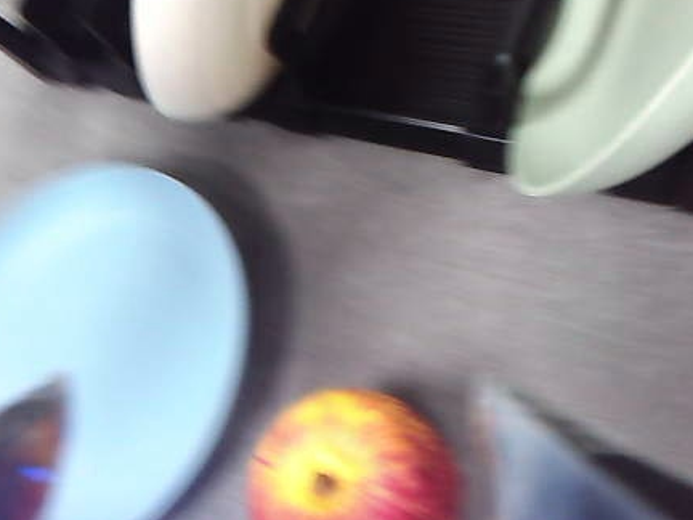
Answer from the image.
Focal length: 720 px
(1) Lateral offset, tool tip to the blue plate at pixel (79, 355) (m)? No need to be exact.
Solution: 0.10 left
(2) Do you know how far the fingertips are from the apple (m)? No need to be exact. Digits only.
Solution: 0.12
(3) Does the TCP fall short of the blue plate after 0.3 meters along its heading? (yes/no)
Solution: no
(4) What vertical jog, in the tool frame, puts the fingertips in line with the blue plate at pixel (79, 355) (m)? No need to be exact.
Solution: 0.11 down
